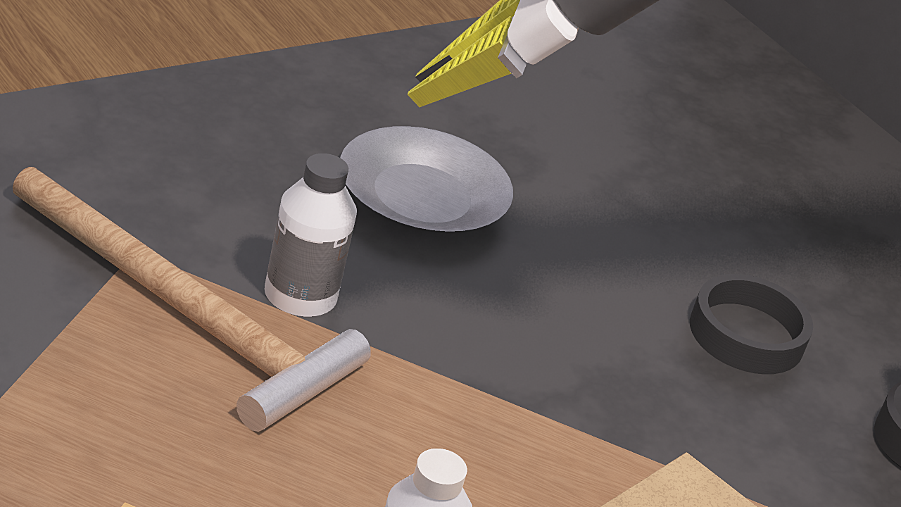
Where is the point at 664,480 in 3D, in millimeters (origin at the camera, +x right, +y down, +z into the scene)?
(142, 150, 1266)

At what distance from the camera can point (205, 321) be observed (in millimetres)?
1339

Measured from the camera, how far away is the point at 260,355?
1318 mm

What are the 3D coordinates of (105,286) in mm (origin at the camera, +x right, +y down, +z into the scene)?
(-247, 23, 1370)

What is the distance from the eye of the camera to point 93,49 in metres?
3.096

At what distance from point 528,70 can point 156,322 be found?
0.520m

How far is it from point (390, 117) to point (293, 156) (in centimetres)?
11.4

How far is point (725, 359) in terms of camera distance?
1.449m

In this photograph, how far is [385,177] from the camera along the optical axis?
1.545 metres

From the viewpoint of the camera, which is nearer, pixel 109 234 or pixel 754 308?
pixel 109 234

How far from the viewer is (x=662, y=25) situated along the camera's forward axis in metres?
1.856

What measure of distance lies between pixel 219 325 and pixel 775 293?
1.469 ft

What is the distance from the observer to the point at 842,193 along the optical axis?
5.513 ft

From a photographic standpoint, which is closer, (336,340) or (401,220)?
(336,340)

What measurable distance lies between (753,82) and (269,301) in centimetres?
61.6

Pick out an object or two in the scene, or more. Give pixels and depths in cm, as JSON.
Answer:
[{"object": "hammer", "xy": [203, 308], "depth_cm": 134.0}]

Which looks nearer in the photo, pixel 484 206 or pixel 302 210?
pixel 302 210

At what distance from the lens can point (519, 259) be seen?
59.12 inches
